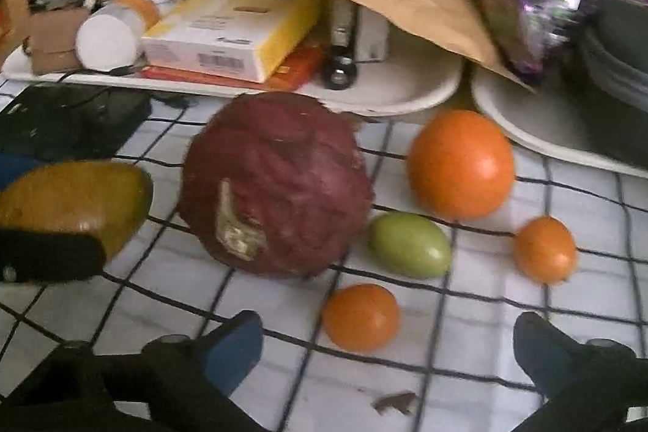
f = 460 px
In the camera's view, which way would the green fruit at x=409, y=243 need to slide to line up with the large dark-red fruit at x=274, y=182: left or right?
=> left
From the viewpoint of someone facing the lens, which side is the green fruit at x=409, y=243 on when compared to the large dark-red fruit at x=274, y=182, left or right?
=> left
